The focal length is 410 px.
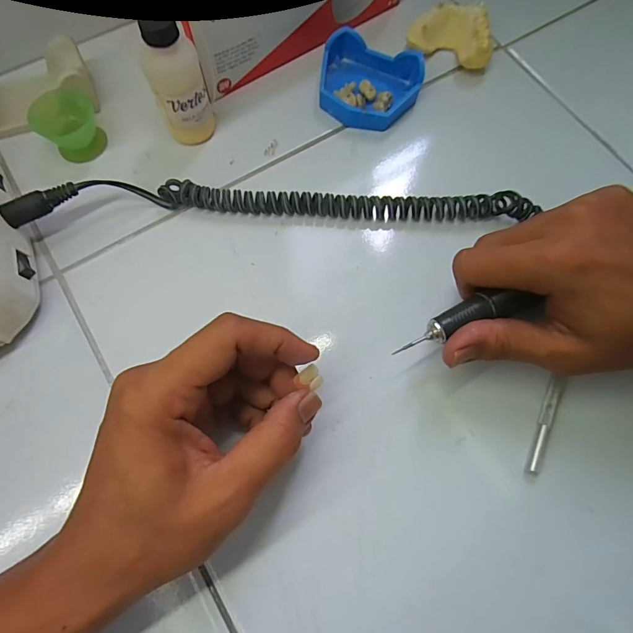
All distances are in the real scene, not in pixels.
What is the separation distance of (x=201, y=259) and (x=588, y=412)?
270 mm

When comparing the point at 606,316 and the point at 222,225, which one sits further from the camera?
the point at 222,225

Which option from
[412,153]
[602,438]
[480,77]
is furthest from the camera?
[480,77]

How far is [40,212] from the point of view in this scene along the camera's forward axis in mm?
263

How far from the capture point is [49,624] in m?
0.17

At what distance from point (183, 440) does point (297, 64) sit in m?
0.30

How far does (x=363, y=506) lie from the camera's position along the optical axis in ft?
0.77

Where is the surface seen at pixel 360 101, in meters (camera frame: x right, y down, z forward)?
(0.035, -0.168, 0.317)

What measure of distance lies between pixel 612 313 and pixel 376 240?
146 millimetres

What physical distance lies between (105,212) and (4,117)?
0.393ft

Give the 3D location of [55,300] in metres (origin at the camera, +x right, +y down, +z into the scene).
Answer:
(-0.174, -0.011, 0.271)

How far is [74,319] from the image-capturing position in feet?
0.88

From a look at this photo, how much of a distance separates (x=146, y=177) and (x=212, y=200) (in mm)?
61

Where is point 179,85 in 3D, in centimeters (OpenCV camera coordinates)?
(-9.0, -15.2, 26.6)

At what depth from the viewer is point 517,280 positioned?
21.4 centimetres

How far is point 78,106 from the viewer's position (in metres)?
0.30

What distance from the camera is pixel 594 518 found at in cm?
23.5

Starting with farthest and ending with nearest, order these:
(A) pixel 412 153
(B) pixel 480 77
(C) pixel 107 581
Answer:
(B) pixel 480 77
(A) pixel 412 153
(C) pixel 107 581

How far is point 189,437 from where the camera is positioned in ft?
0.60

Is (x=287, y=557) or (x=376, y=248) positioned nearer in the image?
(x=287, y=557)

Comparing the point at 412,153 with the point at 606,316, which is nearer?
the point at 606,316

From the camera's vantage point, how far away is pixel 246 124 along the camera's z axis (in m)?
0.32

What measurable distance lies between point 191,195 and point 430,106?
204mm
